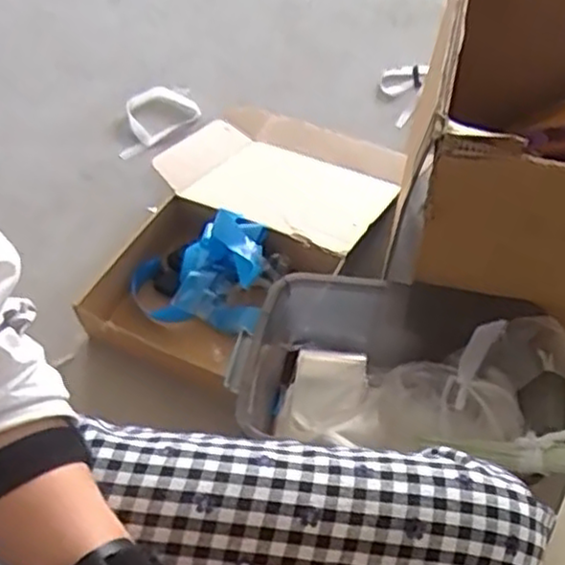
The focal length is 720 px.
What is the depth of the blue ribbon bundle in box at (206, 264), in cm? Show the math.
Endpoints: (133, 271), (263, 271)
Actual span: about 20.4 cm
Apparent span = 263 - 133 = 130 px
Distance from the camera = focal length * actual span / apparent span = 720 * 20.4 / 130 = 113.0 cm
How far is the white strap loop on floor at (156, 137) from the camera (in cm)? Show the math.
Endpoints: (119, 155), (200, 108)
Actual span: about 17.7 cm
Apparent span = sqrt((200 - 119)^2 + (155 - 108)^2) = 94 px
Distance from the camera = focal length * actual span / apparent span = 720 * 17.7 / 94 = 135.6 cm
